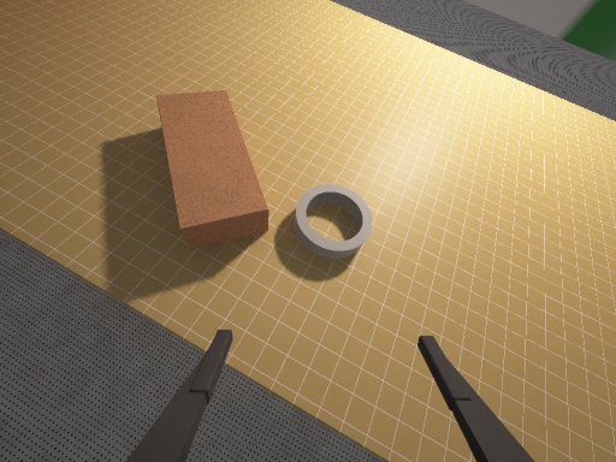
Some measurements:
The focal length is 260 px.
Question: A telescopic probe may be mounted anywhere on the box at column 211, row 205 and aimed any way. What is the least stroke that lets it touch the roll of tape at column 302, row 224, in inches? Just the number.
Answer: 1.4

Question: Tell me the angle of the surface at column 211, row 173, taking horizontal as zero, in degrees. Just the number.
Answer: 0

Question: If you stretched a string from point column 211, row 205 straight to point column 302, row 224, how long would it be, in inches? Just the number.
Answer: 4.3

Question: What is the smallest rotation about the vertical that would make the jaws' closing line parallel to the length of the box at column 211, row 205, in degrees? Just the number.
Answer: 68

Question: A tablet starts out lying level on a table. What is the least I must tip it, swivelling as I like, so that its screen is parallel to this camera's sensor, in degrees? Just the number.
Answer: 30

